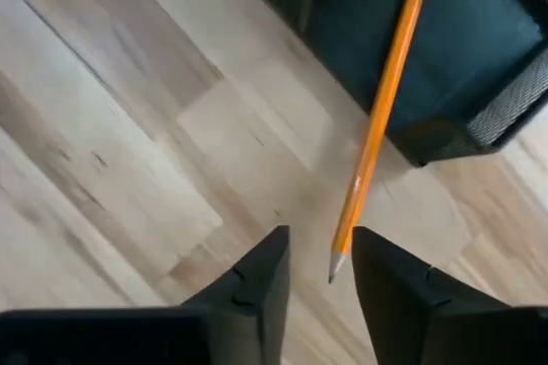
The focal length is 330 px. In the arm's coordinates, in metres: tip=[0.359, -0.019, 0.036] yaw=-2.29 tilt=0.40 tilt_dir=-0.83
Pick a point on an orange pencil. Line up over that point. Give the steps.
Orange pencil: at (356, 193)
Spot straight below the gripper: (313, 226)
Gap right in the image ≈ 0.017 m
Gap up in the image ≈ 0.015 m
Image right, in the arm's axes = (cos(yaw), sin(yaw)) = (cos(-2.29), sin(-2.29)) = (-0.659, -0.752)
Image up, in the arm's axes = (-sin(yaw), cos(yaw)) = (0.752, -0.659)
Move = gap right · image right + gap up · image up = 0.017 · (-0.659, -0.752) + 0.015 · (0.752, -0.659) = (0.000, -0.023) m
New position = tip + move = (0.359, -0.019) + (0.000, -0.023) = (0.359, -0.042) m
Distance to move = √(0.000² + (-0.023)²) = 0.023 m
Already lined up (within 0.02 m)? 0.023 ≥ 0.02, so no
